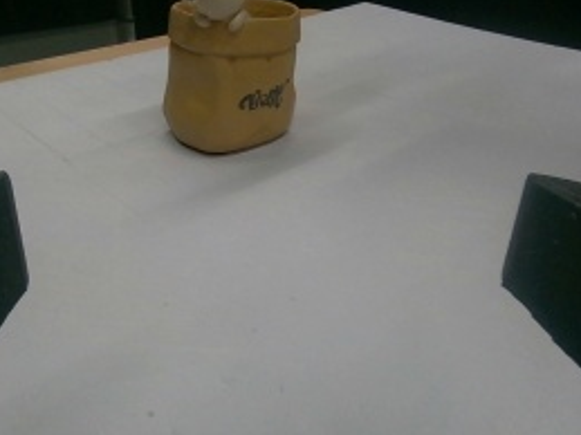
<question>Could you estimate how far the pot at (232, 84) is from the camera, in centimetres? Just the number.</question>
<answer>27.0</answer>
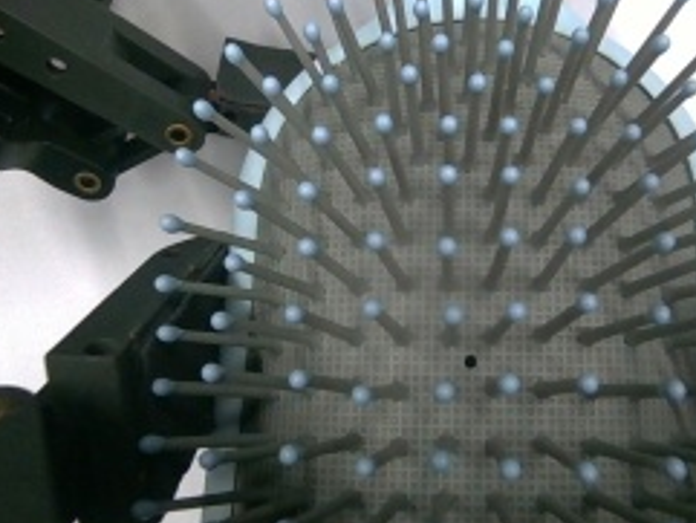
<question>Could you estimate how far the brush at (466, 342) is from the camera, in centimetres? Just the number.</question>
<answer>8.1</answer>
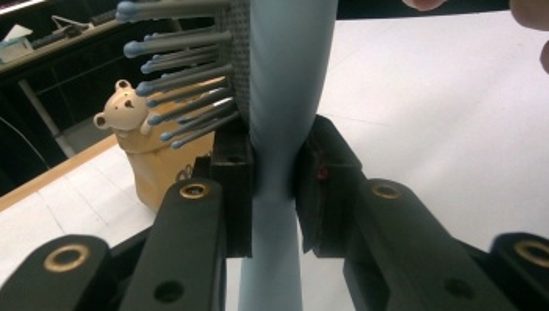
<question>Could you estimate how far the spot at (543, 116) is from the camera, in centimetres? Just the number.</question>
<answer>25.0</answer>
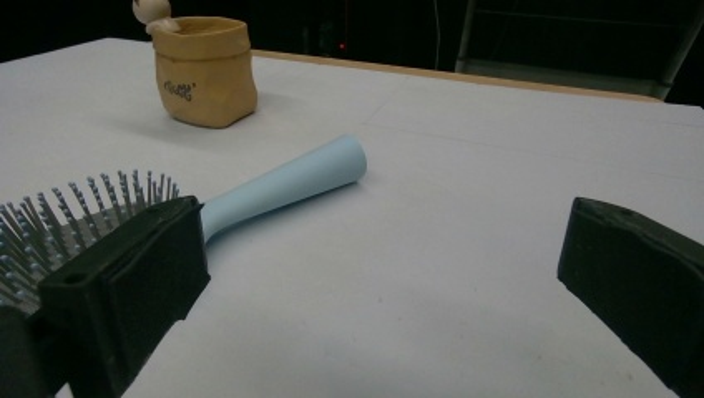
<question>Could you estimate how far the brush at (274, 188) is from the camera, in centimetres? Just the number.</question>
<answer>20.4</answer>
